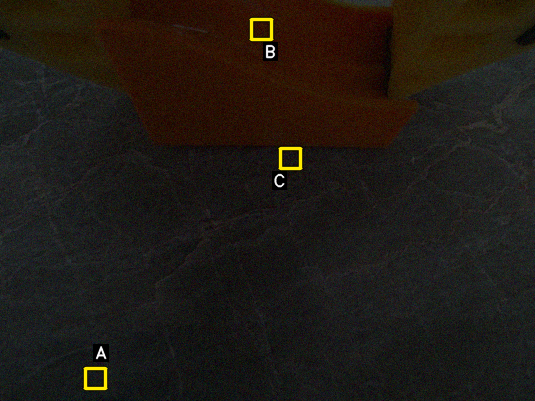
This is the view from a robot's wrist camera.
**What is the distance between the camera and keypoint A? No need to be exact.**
I'd estimate 73mm.

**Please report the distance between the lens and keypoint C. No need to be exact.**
Around 91mm.

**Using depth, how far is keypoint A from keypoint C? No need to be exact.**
Approximately 70mm.

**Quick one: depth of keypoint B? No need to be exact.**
It's roughly 77mm from the lens.

